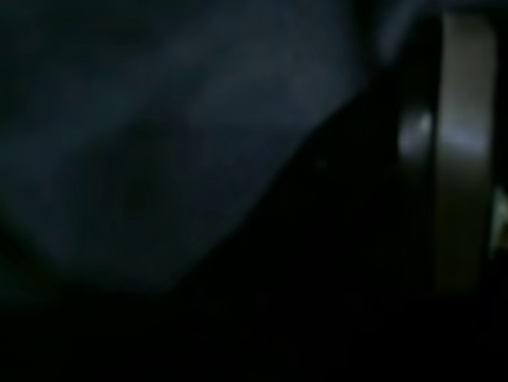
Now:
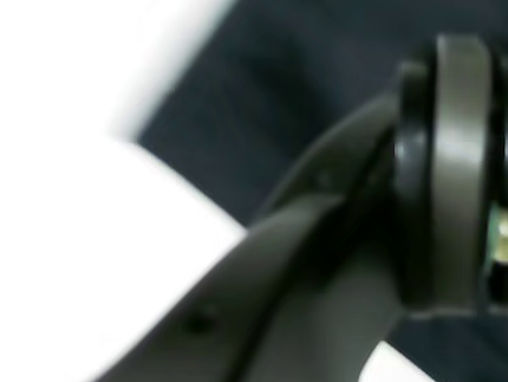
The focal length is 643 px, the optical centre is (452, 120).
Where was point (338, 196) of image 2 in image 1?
on the gripper
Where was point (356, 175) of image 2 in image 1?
on the gripper
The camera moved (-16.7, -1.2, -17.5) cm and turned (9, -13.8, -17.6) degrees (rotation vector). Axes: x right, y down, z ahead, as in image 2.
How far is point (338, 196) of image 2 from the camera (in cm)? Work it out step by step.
In image 1: it moves with the camera, so can't triangulate
Estimated depth ≈ 8.8 cm
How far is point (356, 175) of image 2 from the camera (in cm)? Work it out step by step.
In image 1: it moves with the camera, so can't triangulate
Estimated depth ≈ 9.1 cm
